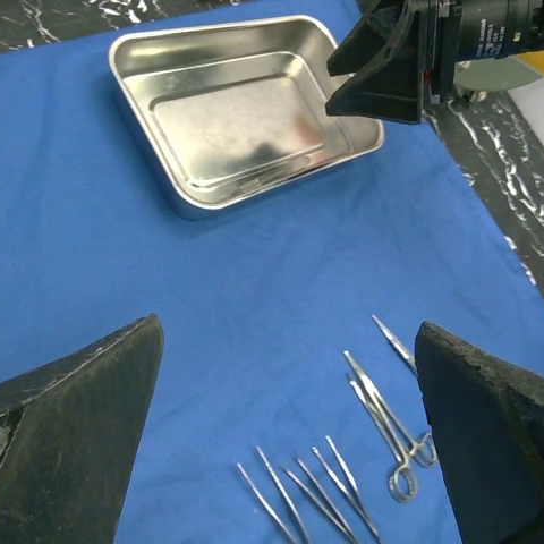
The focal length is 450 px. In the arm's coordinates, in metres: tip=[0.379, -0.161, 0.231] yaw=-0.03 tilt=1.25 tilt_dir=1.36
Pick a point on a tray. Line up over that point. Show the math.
Tray: at (224, 101)
Where the gripper would land: (154, 383)
Offset right in the image: about 0.039 m
Offset up in the image: about 0.268 m
Image right, in the arm's axes = (cos(yaw), sin(yaw)) = (cos(-0.03), sin(-0.03)) = (1.000, -0.030)
Image up, in the arm's axes = (-sin(yaw), cos(yaw)) = (0.030, 1.000)
Move = offset right * image right + offset up * image up = 0.039 * (1.000, -0.030) + 0.268 * (0.030, 1.000) = (0.047, 0.267) m
Goal = tip + move = (0.379, -0.161) + (0.047, 0.267) = (0.426, 0.106) m
Length of the move = sqrt(0.047^2 + 0.267^2) = 0.271 m
Already lined up (within 0.02 m)? 0.271 >= 0.02, so no
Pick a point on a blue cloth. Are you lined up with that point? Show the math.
Blue cloth: at (64, 246)
Where the gripper would land: (154, 383)
Offset right in the image: about -0.075 m
Offset up in the image: about 0.095 m
Image right, in the arm's axes = (cos(yaw), sin(yaw)) = (cos(-0.03), sin(-0.03)) = (1.000, -0.030)
Image up, in the arm's axes = (-sin(yaw), cos(yaw)) = (0.030, 1.000)
Move = offset right * image right + offset up * image up = -0.075 * (1.000, -0.030) + 0.095 * (0.030, 1.000) = (-0.072, 0.097) m
Goal = tip + move = (0.379, -0.161) + (-0.072, 0.097) = (0.307, -0.064) m
Length of the move = sqrt((-0.072)^2 + 0.097^2) = 0.121 m
Lined up (within 0.02 m)? 0.121 >= 0.02, so no
